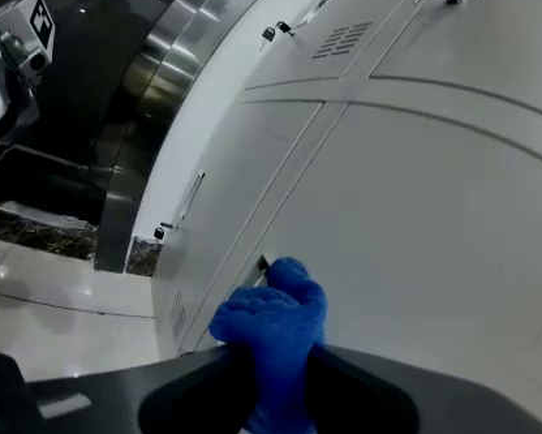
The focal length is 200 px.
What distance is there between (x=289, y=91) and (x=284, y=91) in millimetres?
13

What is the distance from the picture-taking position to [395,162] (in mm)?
107

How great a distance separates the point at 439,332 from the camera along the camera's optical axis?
62mm

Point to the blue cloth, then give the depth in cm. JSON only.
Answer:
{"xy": [275, 349], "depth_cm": 7.7}

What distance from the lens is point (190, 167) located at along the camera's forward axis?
1.437ft

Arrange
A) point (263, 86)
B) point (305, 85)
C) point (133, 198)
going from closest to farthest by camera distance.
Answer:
1. point (305, 85)
2. point (263, 86)
3. point (133, 198)

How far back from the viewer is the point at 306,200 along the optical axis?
0.493 ft

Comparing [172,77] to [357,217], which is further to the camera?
[172,77]

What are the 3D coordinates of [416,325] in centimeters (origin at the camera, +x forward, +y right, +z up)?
(7.1, 6.9, -4.9)

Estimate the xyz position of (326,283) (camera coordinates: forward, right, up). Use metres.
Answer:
(0.115, 0.035, -0.041)

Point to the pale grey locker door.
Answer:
(485,245)

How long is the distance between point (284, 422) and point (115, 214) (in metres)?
0.488

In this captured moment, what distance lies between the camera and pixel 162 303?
0.356 m

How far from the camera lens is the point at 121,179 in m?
0.365

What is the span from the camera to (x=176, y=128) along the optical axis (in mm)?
388

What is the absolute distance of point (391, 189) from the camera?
10.4 cm

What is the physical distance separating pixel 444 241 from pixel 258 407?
132mm

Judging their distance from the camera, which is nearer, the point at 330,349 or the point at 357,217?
the point at 330,349

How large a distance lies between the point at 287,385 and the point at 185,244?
0.985 ft
